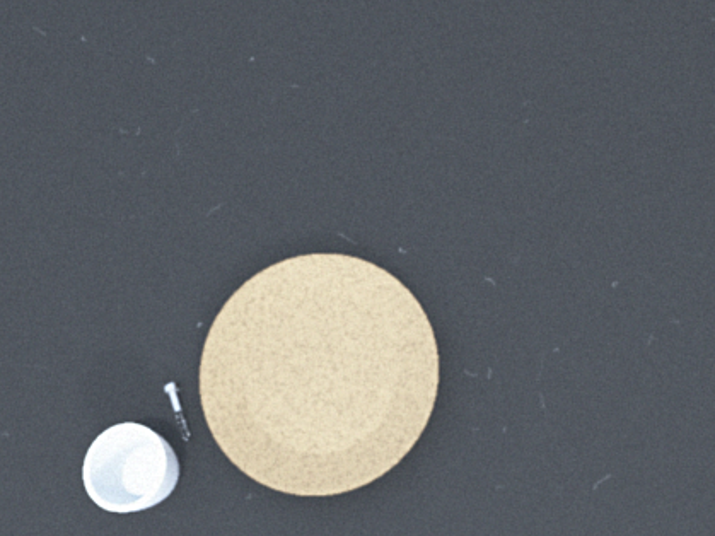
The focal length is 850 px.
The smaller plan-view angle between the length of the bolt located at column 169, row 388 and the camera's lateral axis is 68°.
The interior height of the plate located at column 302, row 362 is 1.1 cm.
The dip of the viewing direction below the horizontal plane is 71°.
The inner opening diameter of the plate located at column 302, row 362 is 14.7 cm.
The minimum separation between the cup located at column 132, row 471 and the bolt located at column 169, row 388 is 0.9 cm.
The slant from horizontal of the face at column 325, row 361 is 0°.
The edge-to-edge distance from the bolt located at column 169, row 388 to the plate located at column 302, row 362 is 1.6 cm.
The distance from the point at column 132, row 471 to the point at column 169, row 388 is 5.5 cm.
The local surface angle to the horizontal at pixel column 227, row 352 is 25°.
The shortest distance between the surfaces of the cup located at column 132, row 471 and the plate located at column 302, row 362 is 2.6 cm.
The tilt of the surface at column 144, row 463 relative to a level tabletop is 0°.
